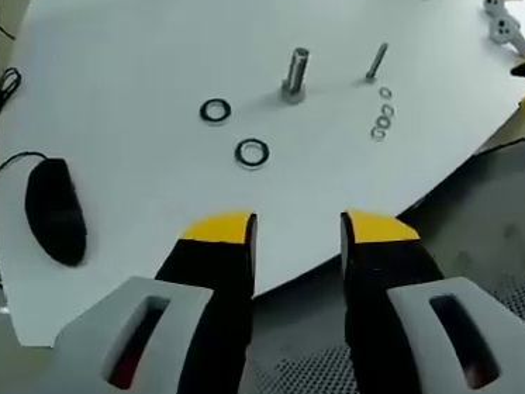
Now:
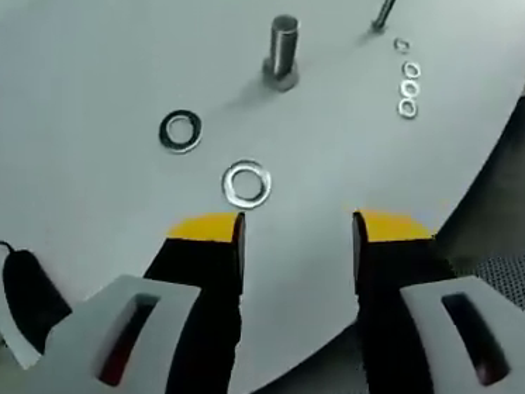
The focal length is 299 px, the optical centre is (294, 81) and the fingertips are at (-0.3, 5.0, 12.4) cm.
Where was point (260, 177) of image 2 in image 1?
[264, 151]
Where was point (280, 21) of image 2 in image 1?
[298, 51]
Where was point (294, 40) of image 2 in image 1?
[305, 63]
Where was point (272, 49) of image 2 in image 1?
[290, 73]
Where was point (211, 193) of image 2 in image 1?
[228, 154]
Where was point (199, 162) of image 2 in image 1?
[224, 133]
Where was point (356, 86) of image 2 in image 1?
[345, 112]
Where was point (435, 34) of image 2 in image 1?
[417, 93]
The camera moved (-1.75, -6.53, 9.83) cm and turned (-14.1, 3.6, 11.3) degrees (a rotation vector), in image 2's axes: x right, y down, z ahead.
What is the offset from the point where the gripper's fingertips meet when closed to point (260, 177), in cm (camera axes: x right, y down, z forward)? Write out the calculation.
In image 1: (264, 151)
Lens distortion: small
With the camera's turn undone = (264, 151) rotated by (14.1, -3.6, -11.3) degrees = (253, 83)
Shift in y = 83 - 177 = -94 px
Pixels from centre = 83 - 81 = 2 px
Depth = (focal length * move down - pixels from centre * move ahead) / shift = (299 * (-6.53) - 2 * 9.83) / (-94) = (-1952.47 - 19.66) / (-94) = -1972.13 / (-94) = 21.0 cm
Right of the camera: about -2.5 cm
Down from the camera: about 7.0 cm
From the fingertips = (right, down, depth) - fingertips = (-2.5, 7.0, 21.0) - (-0.3, 5.0, 12.4) = (-2.2, 2.0, 8.6) cm
Is that point where the fingertips would close? no
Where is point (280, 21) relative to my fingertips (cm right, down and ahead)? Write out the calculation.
In image 1: (298, 51)
Lens distortion: small
With the camera's turn undone = (298, 51) rotated by (14.1, -3.6, -11.3) degrees = (265, -25)
Shift in y = -25 - 21 = -46 px
Pixels from centre = -25 - 81 = -106 px
Depth = (focal length * move down - pixels from centre * move ahead) / shift = (299 * (-6.53) - (-106) * 9.83) / (-46) = (-1952.47 - (-1041.98)) / (-46) = -910.49 / (-46) = 19.8 cm
Right of the camera = (x - centre x) * depth / focal length = (280 - 294) * 19.8 / 299 = -0.9 cm
Down from the camera = (y - centre y) * depth / focal length = (21 - 81) * 19.8 / 299 = -4.0 cm
From the fingertips = (right, down, depth) - fingertips = (-0.9, -4.0, 19.8) - (-0.3, 5.0, 12.4) = (-0.6, -9.0, 7.4) cm
Is that point where the fingertips would close? no
